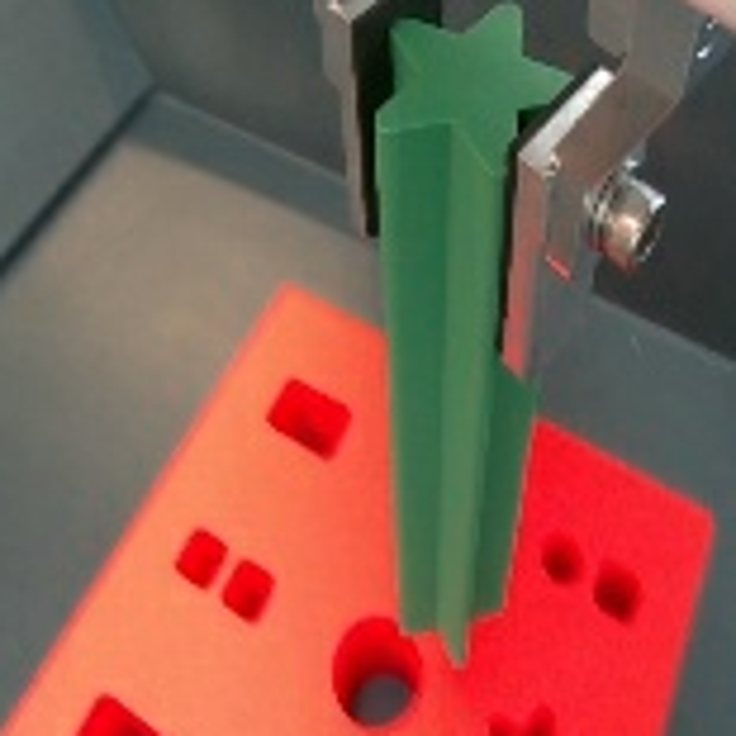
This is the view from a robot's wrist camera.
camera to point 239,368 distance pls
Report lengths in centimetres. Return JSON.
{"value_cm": 37.2}
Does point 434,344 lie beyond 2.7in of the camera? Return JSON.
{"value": true}
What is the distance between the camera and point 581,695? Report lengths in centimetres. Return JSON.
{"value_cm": 28.6}
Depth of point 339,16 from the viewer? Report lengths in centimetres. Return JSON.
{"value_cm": 12.9}
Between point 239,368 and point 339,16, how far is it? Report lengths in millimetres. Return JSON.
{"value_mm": 254}
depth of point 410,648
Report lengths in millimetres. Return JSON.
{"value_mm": 302}
